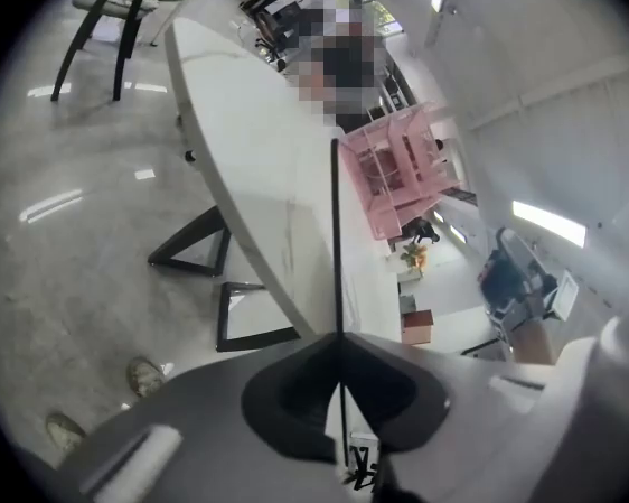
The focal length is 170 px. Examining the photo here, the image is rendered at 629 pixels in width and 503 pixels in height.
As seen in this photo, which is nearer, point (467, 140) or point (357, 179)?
point (357, 179)

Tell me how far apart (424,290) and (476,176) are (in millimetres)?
2778

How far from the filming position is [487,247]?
2572 millimetres

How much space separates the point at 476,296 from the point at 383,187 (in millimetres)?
3935

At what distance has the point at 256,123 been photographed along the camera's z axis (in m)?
0.134

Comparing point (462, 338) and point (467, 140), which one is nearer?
point (467, 140)

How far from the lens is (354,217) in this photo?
340 millimetres

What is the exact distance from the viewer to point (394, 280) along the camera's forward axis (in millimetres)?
607

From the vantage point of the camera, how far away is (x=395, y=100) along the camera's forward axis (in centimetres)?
204.4

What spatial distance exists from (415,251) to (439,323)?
139.62 inches

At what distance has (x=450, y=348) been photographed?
2.858 m

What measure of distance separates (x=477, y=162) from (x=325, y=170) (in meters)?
3.913

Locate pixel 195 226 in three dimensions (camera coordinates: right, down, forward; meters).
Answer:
(-0.291, -0.060, 0.372)

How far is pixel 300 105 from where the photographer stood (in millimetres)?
259

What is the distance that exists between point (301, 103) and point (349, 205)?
22.7 centimetres

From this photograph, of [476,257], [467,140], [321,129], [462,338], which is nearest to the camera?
[321,129]

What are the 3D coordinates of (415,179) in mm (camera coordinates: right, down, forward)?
(262, -191, 378)

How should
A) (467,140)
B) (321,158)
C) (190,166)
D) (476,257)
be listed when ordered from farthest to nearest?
(476,257) → (467,140) → (190,166) → (321,158)

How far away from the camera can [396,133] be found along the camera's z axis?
0.349 meters

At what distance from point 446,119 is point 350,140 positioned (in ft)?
11.802

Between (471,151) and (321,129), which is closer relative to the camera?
(321,129)

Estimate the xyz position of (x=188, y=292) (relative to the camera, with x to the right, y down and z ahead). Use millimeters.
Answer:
(-545, 175, 640)

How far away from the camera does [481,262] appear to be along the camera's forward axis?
302.5 centimetres
